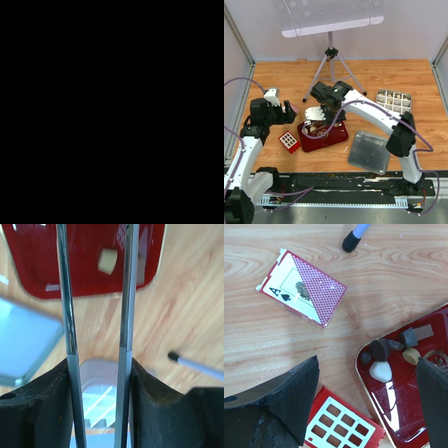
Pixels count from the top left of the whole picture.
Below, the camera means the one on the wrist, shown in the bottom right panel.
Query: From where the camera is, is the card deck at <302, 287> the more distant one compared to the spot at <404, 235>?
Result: No.
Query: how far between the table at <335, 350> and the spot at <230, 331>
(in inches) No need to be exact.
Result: 5
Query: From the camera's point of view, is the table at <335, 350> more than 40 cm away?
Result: No.
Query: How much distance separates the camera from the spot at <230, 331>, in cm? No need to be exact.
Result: 27
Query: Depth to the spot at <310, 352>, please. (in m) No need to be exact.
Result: 0.28
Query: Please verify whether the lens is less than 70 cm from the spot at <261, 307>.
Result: Yes.
